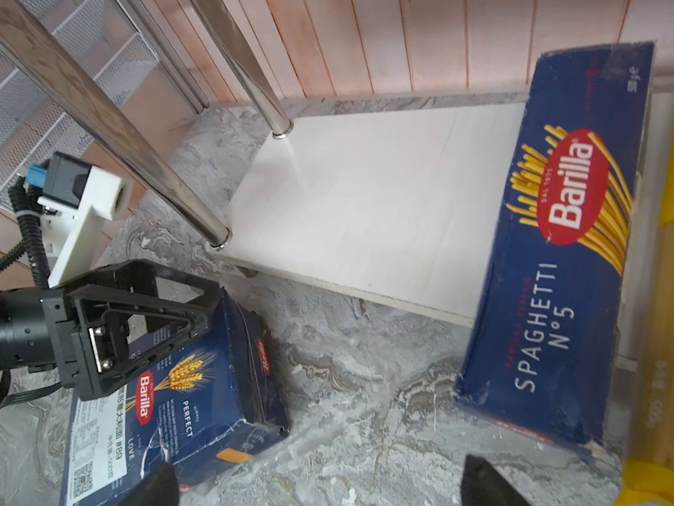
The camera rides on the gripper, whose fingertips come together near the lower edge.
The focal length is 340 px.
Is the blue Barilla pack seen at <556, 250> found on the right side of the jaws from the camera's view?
yep
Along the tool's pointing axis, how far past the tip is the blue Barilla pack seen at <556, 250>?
0.121 meters ahead.
